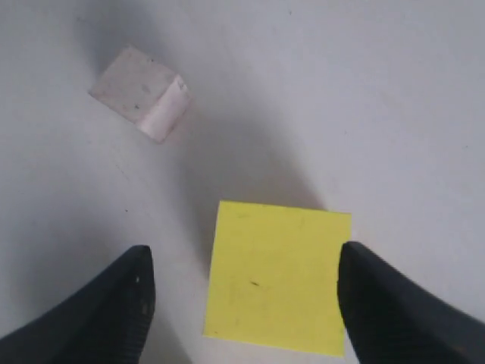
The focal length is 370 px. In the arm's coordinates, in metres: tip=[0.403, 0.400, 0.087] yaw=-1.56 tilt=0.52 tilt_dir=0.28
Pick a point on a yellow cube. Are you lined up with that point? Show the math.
Yellow cube: pixel (277, 276)
Going straight down, the gripper lands at: (259, 257)
Error right in the picture ≈ 0.009 m
Error up in the picture ≈ -0.007 m
Picture right, in the arm's axes = (cos(yaw), sin(yaw)) = (cos(-1.56), sin(-1.56)) = (0.011, -1.000)
Picture up, in the arm's axes = (-sin(yaw), cos(yaw)) = (1.000, 0.011)
Move = error right × picture right + error up × picture up = 0.009 × (0.011, -1.000) + (-0.007) × (1.000, 0.011) = (-0.007, -0.009) m
Target = tip + move = (0.403, 0.400) + (-0.007, -0.009) = (0.396, 0.391) m
Distance to move = √((-0.007)² + (-0.009)²) = 0.011 m
Lined up (within 0.02 m)? 0.011 < 0.02, so yes
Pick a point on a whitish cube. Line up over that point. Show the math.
Whitish cube: pixel (140, 92)
Going straight down, the gripper lands at: (259, 257)
Error right in the picture ≈ -0.074 m
Error up in the picture ≈ 0.092 m
Picture right, in the arm's axes = (cos(yaw), sin(yaw)) = (cos(-1.56), sin(-1.56)) = (0.011, -1.000)
Picture up, in the arm's axes = (-sin(yaw), cos(yaw)) = (1.000, 0.011)
Move = error right × picture right + error up × picture up = -0.074 × (0.011, -1.000) + 0.092 × (1.000, 0.011) = (0.091, 0.075) m
Target = tip + move = (0.403, 0.400) + (0.091, 0.075) = (0.494, 0.475) m
Distance to move = √(0.091² + 0.075²) = 0.118 m
Already lined up (within 0.02 m)? 0.118 ≥ 0.02, so no
